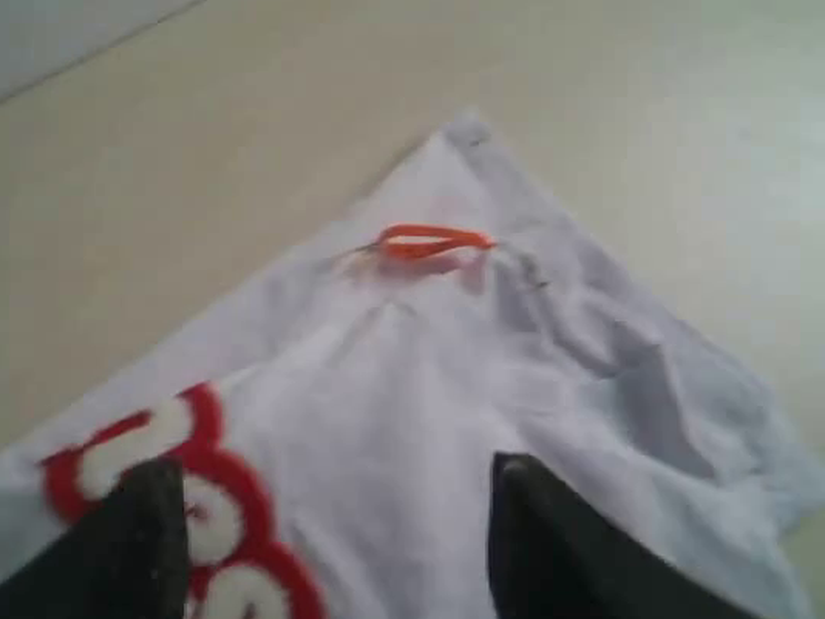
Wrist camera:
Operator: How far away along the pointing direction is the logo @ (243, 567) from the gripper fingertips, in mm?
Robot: 139mm
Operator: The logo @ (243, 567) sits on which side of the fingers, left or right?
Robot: left
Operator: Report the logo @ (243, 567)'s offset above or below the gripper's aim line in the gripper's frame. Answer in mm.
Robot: 124mm down
